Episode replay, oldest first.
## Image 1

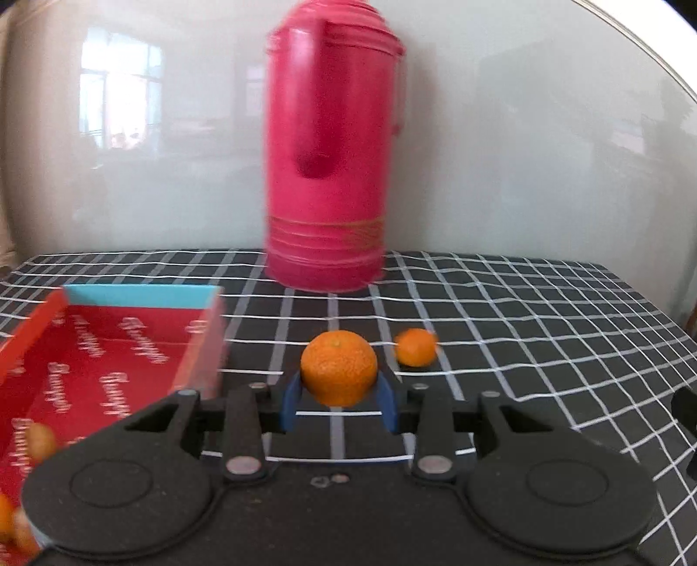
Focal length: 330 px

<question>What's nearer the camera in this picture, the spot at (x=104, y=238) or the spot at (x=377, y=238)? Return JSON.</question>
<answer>{"result": "spot at (x=377, y=238)"}</answer>
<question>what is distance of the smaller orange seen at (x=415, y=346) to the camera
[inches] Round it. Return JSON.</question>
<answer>{"result_in": 9}</answer>
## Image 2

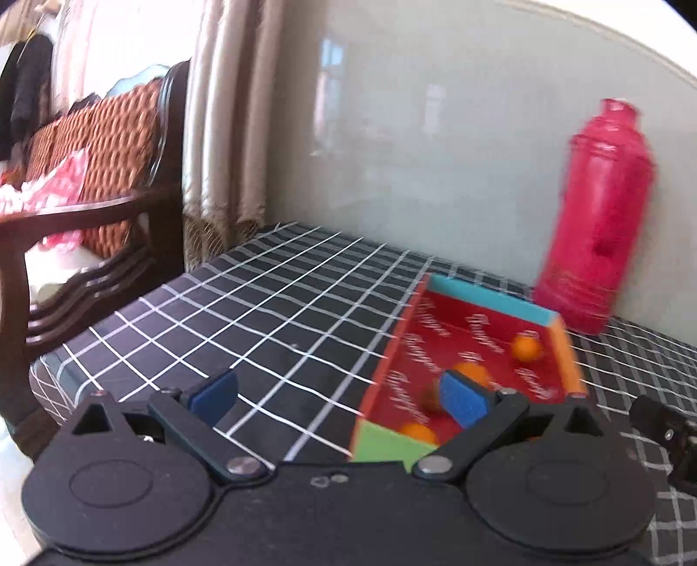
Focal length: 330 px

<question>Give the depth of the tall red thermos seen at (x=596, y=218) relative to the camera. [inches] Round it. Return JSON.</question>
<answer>{"result_in": 13}</answer>
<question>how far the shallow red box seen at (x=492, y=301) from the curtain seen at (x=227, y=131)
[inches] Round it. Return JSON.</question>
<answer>{"result_in": 21}</answer>
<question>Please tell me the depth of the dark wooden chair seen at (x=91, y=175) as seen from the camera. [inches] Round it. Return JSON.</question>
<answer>{"result_in": 28}</answer>
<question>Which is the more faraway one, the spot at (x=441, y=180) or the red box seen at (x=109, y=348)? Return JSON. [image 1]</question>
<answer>{"result": "spot at (x=441, y=180)"}</answer>
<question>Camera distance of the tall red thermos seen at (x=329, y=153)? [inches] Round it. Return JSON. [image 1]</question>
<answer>{"result_in": 11}</answer>
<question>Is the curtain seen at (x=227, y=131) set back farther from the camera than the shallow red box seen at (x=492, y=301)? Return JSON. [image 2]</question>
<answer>{"result": true}</answer>
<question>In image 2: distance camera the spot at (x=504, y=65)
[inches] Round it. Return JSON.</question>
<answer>{"result_in": 16}</answer>
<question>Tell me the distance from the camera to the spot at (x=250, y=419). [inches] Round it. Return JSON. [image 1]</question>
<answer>{"result_in": 3}</answer>
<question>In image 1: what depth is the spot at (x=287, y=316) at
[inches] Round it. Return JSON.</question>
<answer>{"result_in": 12}</answer>
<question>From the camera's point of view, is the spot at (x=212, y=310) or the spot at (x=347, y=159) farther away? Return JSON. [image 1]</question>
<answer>{"result": "spot at (x=347, y=159)"}</answer>
